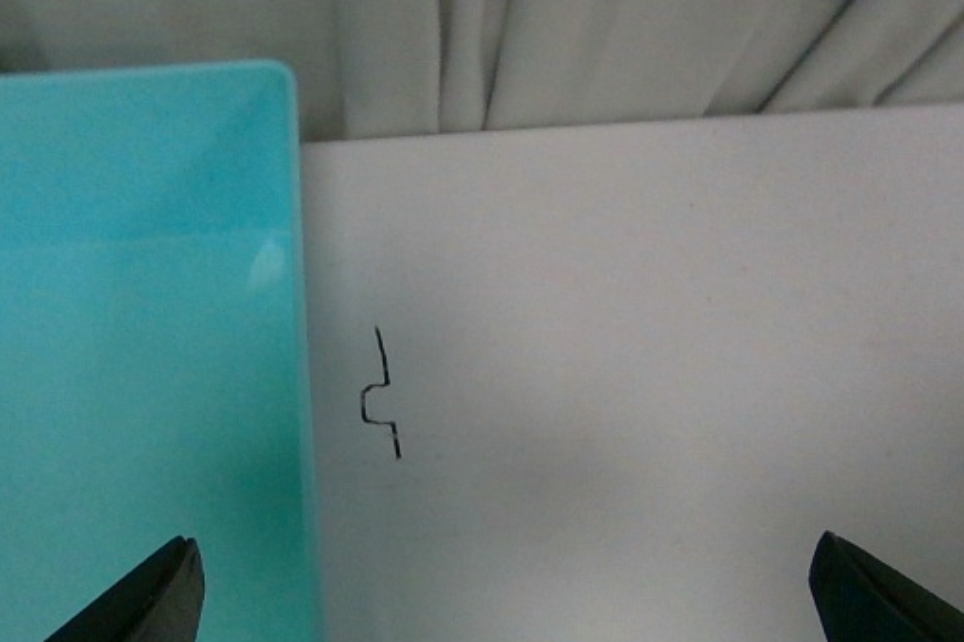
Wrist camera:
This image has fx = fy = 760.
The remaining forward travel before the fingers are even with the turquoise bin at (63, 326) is 26.4 centimetres.
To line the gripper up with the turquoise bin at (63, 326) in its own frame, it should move 19.1 centimetres to the left and 9.5 centimetres down.
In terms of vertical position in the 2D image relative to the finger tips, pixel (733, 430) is further up.
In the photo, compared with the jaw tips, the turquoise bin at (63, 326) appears higher.
